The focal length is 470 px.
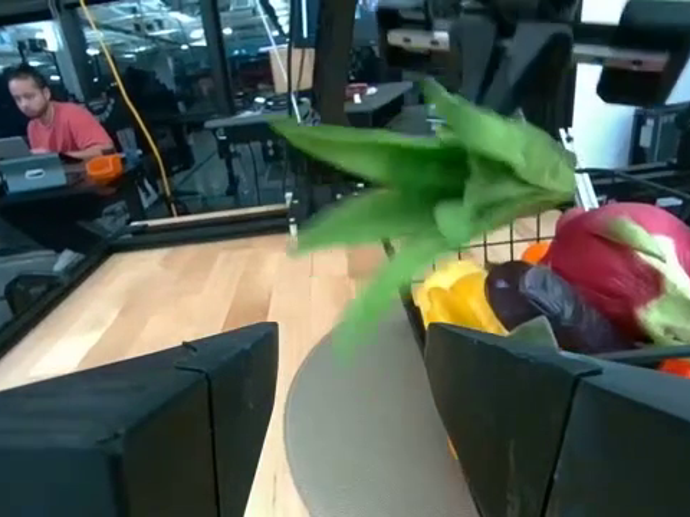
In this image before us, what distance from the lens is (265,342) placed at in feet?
0.288

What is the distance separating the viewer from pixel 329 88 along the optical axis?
0.667 m

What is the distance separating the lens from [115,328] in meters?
0.512

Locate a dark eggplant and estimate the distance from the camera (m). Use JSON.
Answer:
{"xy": [541, 305], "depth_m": 0.233}

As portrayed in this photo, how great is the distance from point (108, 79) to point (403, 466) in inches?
126.78

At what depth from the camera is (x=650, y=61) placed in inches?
11.10

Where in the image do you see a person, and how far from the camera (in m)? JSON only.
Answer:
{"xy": [51, 122], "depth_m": 1.980}

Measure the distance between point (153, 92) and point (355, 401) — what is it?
10.272ft

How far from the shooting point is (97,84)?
2823 millimetres

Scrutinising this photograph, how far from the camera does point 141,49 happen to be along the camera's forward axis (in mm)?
2869

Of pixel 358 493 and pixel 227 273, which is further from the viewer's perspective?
pixel 227 273

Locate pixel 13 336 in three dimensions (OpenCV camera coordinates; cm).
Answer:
(-37.6, 8.9, 49.7)

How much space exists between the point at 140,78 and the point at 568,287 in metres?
3.255

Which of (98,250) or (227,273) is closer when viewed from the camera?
(227,273)

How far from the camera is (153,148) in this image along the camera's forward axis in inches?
91.66

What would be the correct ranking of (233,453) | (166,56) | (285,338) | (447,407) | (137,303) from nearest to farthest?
(233,453), (447,407), (285,338), (137,303), (166,56)

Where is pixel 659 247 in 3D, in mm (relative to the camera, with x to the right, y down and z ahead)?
(154, -5, 238)

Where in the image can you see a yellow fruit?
(460,293)

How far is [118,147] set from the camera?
2.195m

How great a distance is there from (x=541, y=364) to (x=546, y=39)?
0.906 feet
